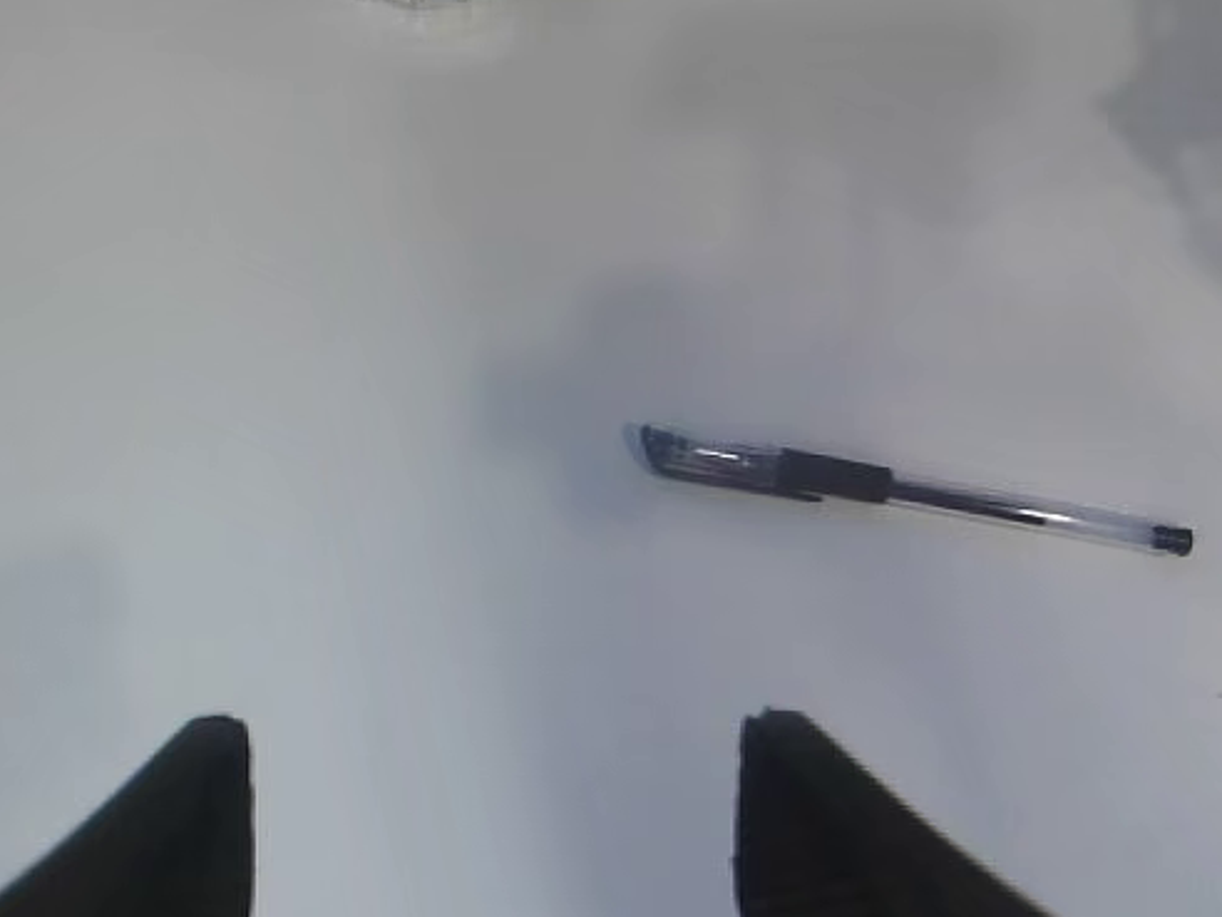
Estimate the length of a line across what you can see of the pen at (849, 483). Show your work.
Physical size ≈ 15.0 cm
Edges: (643, 449), (1192, 540)
Apparent size = √((1192 − 643)² + (540 − 449)²) = 556 px
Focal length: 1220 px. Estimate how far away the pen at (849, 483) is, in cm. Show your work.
Depth = focal length × physical size ÷ apparent size = 1220 × 15.0 ÷ 556 = 32.9 cm
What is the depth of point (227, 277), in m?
0.344
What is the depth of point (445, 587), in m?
0.325
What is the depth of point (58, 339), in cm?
33.8
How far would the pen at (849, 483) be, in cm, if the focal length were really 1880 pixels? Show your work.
Depth = focal length × physical size ÷ apparent size = 1880 × 15.0 ÷ 556 = 50.7 cm
